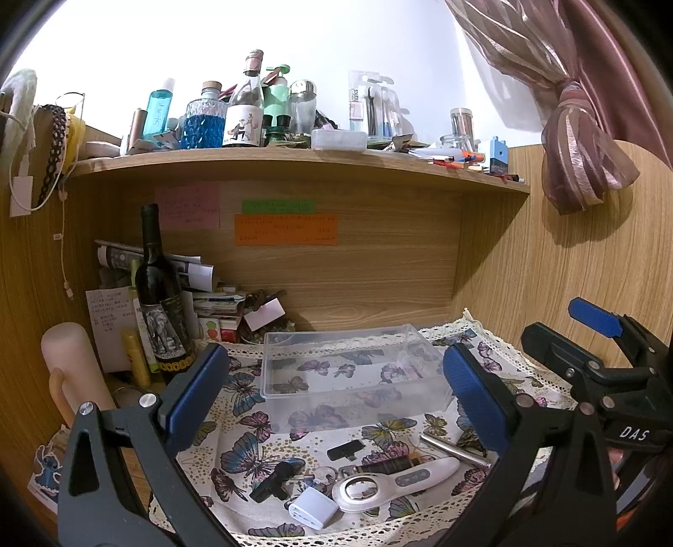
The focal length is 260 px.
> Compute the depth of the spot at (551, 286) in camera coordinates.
around 34.1 cm
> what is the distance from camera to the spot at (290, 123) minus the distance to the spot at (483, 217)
around -14.9 cm
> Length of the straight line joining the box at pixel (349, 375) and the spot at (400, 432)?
around 15.3 cm
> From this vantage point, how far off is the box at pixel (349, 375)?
around 42.3 cm
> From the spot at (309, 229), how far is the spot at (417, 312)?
around 33.7 cm
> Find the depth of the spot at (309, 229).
around 51.4 cm
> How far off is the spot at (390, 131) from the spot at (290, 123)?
around 22.2 cm
